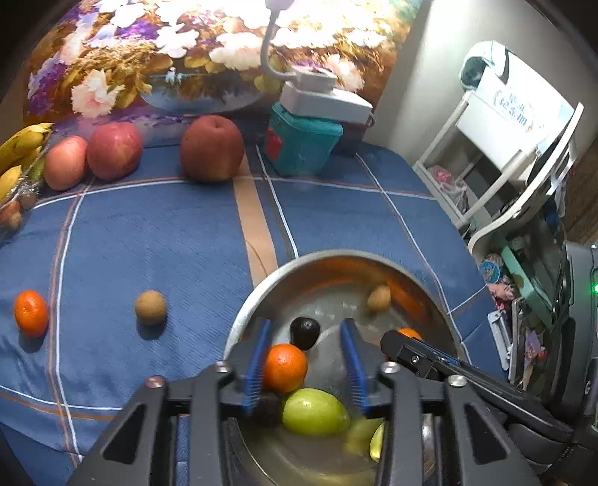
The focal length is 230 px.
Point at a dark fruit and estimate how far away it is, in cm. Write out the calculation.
Location: (304, 328)
Edge pixels: (290, 326), (317, 339)
Size in pixels = √((317 - 290)² + (339 - 326)²) = 30 px
Real size ≈ 2.2 cm
Distance from the camera = focal length × real size / size in pixels = 230 × 2.2 / 30 = 16.9 cm
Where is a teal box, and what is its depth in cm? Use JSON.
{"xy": [299, 144], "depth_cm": 24.7}
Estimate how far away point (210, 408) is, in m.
0.057
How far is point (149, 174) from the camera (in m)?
0.212
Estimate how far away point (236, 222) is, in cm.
21.3
